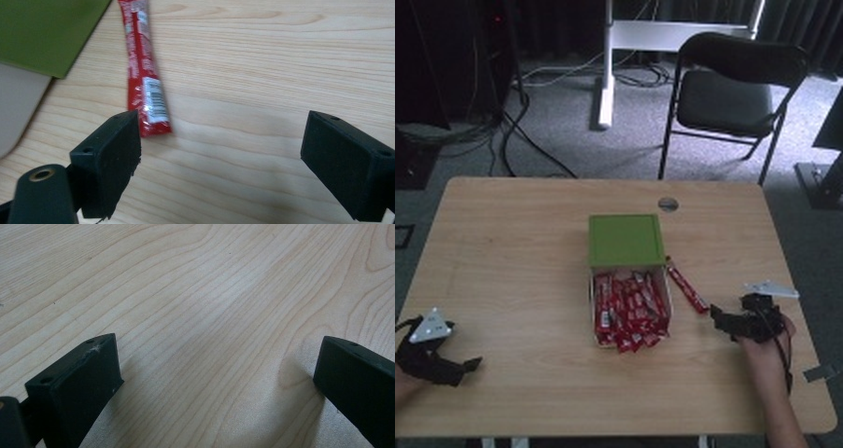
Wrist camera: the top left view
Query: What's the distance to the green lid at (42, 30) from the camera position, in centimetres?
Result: 14.5 cm
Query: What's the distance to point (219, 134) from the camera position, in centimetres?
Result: 13.2 cm
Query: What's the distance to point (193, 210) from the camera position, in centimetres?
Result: 11.2 cm
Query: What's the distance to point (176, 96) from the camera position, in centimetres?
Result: 14.9 cm
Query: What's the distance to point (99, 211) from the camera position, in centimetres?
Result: 6.6 cm
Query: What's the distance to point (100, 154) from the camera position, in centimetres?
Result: 6.3 cm
